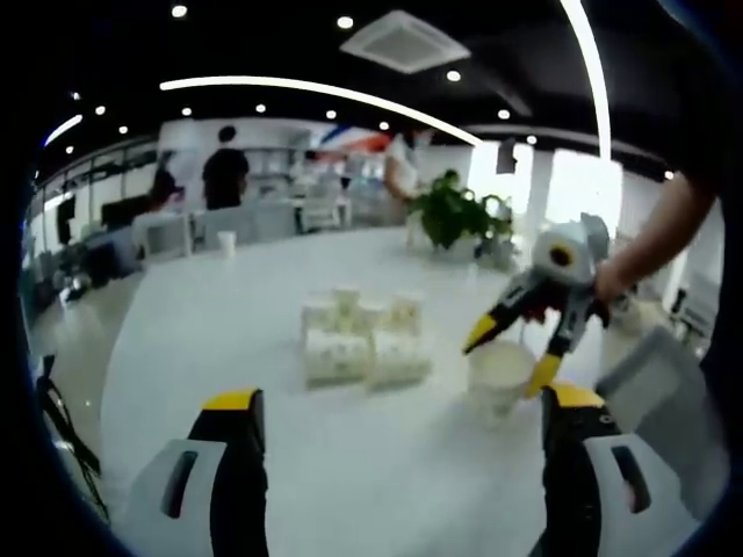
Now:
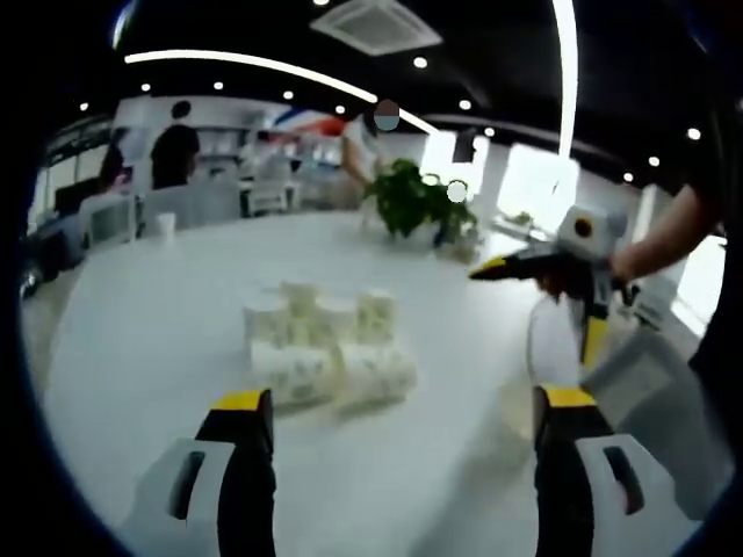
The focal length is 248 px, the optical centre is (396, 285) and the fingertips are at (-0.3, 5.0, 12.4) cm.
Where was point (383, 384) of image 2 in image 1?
[405, 368]
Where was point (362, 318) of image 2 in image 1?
[395, 316]
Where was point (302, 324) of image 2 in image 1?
[347, 319]
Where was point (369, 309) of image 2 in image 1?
[401, 309]
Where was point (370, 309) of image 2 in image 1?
[402, 309]
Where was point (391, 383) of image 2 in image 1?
[412, 368]
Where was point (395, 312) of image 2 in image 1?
[422, 311]
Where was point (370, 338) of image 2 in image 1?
[400, 331]
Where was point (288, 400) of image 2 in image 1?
[329, 375]
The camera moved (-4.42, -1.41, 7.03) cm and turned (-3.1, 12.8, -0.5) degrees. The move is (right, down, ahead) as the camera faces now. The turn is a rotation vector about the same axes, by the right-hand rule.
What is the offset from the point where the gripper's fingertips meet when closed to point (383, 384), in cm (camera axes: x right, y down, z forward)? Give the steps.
Same point in image 1: (405, 368)
Lens distortion: small
Without the rotation = (405, 368) rotated by (3.1, -12.8, 0.5) degrees = (349, 354)
Shift in x = 349 - 383 = -34 px
Pixels from centre = 349 - 396 = -47 px
Depth = (focal length * move right - pixels from centre * move ahead) / shift = (248 * (-4.42) - (-47) * 7.03) / (-34) = (-1096.16 - (-330.41)) / (-34) = -765.75 / (-34) = 22.5 cm
Right of the camera ≈ -1.3 cm
Down from the camera ≈ 9.5 cm
From the fingertips = (right, down, depth) - fingertips = (-1.3, 9.5, 22.5) - (-0.3, 5.0, 12.4) = (-1.0, 4.5, 10.1) cm
Would the fingertips close on that exact spot? no
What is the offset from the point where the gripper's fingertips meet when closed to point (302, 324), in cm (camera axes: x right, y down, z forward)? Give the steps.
Same point in image 1: (347, 319)
Lens distortion: too large to triangulate
Depth ≈ 26.9 cm
Right of the camera ≈ -10.9 cm
Down from the camera ≈ 4.5 cm
From the fingertips = (right, down, depth) - fingertips = (-10.9, 4.5, 26.9) - (-0.3, 5.0, 12.4) = (-10.6, -0.5, 14.5) cm
Would the fingertips close on that exact spot? no
